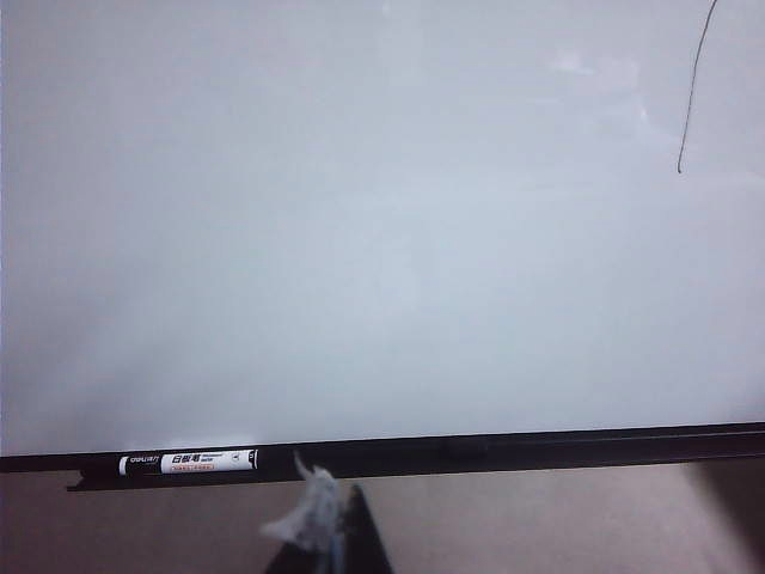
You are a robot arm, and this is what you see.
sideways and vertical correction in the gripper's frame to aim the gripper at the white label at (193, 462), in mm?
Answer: left 156; down 260
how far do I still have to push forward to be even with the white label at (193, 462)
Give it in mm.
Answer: 254
